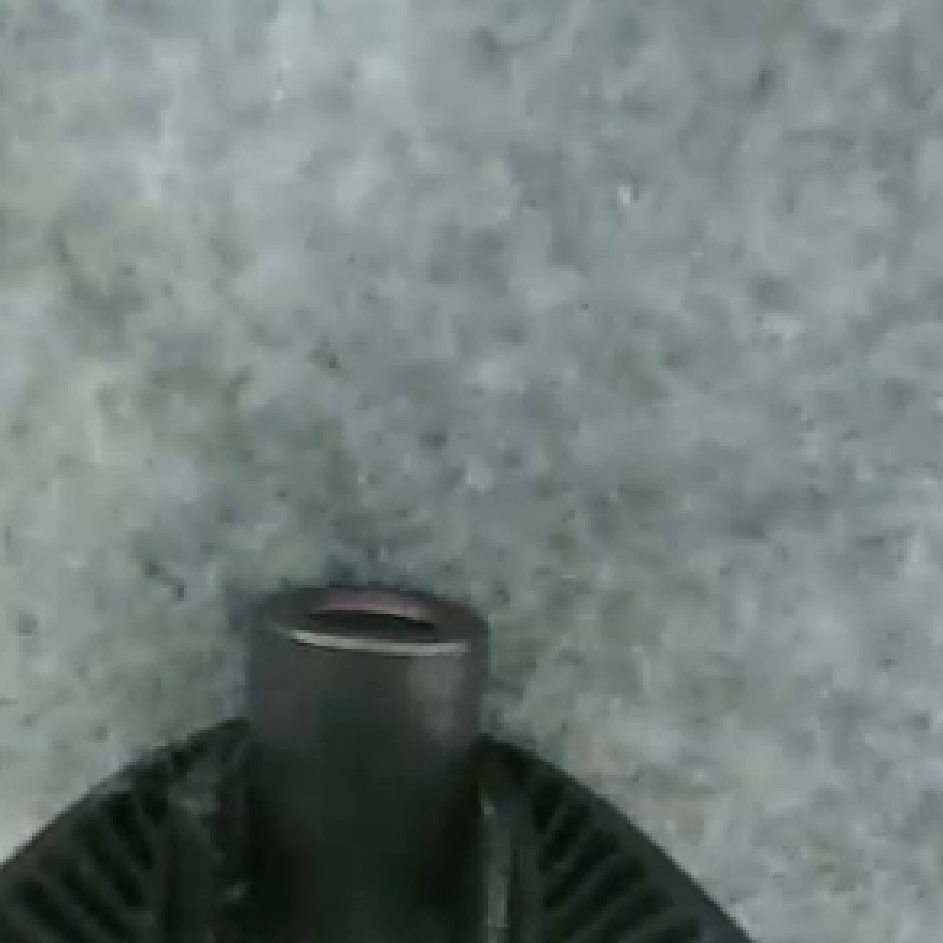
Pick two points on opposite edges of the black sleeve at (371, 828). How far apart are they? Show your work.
Real span ≈ 1.8 cm
Opposite edges: (250, 823), (479, 834)
Span in the image = √((479 − 250)² + (834 − 823)²) = 229 px
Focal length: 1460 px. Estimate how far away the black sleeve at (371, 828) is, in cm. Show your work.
Depth = focal length × real span ÷ span in the image = 1460 × 1.8 ÷ 229 = 11.5 cm
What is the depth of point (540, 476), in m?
0.115
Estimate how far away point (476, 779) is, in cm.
11.3
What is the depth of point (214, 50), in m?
0.109
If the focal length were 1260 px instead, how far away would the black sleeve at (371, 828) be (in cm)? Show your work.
Depth = focal length × real span ÷ span in the image = 1260 × 1.8 ÷ 229 = 9.9 cm
